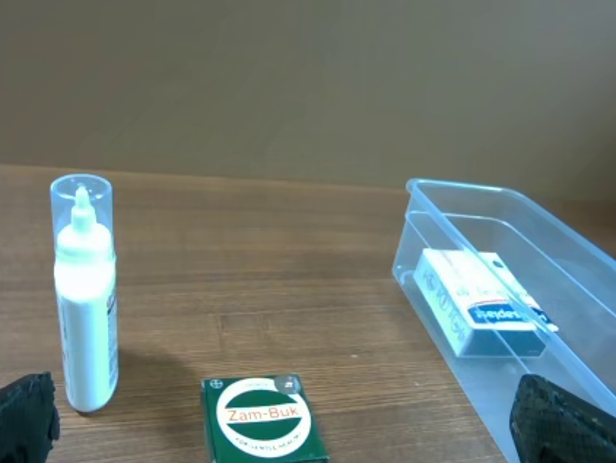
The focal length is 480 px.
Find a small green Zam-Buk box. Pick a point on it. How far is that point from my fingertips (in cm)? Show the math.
Where the fingertips would meet: pixel (283, 398), depth: about 9.5 cm
Small green Zam-Buk box: pixel (267, 454), depth: about 25.6 cm
Ahead = object depth - fingertip depth = 25.6 - 9.5 = 16.1 cm
Right of the fingertips: about -1.0 cm
Down from the fingertips: about 8.8 cm
Straight-line distance = sqrt(ahead^2 + right^2 + down^2) = sqrt(16.1^2 + (-1.0)^2 + 8.8^2) = 18.4 cm
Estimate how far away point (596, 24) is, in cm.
63.3
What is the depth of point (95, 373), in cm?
27.0
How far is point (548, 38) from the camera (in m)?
0.628
